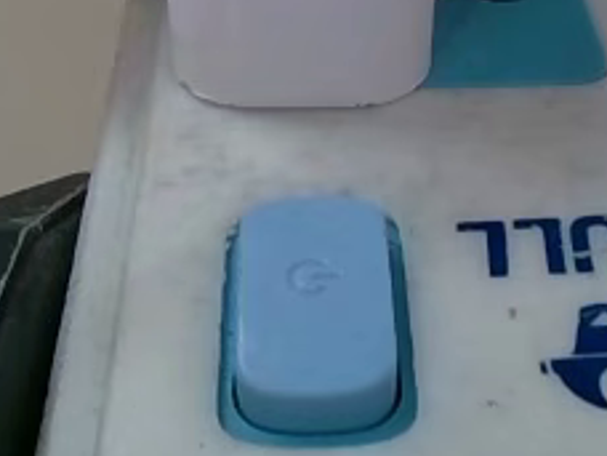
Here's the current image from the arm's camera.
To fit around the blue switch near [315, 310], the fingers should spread 0.012 m.
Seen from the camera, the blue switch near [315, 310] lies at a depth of 0.070 m.
